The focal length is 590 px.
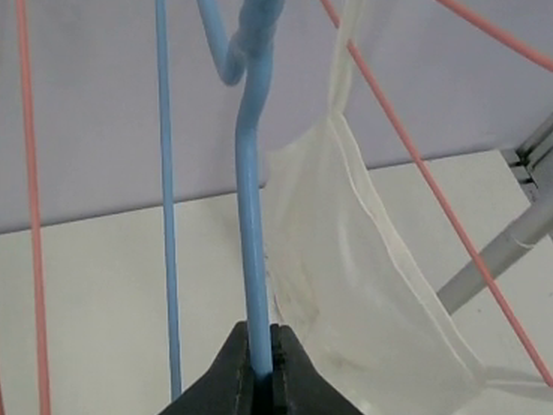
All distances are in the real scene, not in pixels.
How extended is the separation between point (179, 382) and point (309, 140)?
0.258m

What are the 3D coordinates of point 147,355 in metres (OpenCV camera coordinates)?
(-0.124, 0.143, 0.553)

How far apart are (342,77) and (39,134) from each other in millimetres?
261

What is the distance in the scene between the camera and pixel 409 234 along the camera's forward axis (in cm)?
70.9

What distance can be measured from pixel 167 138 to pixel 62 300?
0.616 ft

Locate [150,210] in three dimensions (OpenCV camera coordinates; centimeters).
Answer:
(-13.7, 0.4, 64.1)

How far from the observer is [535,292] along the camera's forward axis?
2.327 ft

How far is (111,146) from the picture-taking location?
1.757 feet

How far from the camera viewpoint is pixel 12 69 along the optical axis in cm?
42.2

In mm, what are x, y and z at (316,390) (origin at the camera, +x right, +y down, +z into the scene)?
(7, 31, 96)

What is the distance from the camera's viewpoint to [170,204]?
2.023 ft

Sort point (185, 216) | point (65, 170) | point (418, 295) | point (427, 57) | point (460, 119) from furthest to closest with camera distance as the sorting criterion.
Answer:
point (460, 119) > point (185, 216) > point (427, 57) > point (65, 170) > point (418, 295)

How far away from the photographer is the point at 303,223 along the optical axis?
48.2cm

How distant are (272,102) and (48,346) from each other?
31.1 centimetres

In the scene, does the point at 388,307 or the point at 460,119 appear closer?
the point at 388,307

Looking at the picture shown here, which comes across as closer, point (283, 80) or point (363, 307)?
point (363, 307)

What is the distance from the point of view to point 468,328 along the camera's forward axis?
65.8cm

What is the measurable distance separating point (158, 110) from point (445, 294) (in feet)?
0.964

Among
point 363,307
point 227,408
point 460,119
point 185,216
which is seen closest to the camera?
point 227,408

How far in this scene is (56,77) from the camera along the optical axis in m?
0.444

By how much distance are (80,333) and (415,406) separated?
1.045 feet

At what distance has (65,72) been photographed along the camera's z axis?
0.443 m

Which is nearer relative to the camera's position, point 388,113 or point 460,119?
point 388,113
